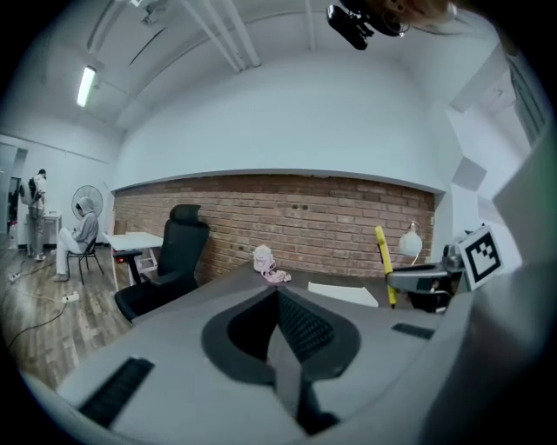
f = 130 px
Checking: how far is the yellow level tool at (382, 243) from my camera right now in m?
roughly 0.196 m
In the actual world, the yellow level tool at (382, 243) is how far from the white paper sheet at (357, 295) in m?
roughly 0.385 m
